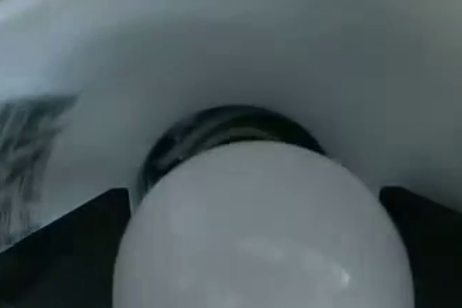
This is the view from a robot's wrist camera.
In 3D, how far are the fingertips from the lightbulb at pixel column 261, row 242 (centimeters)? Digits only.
3

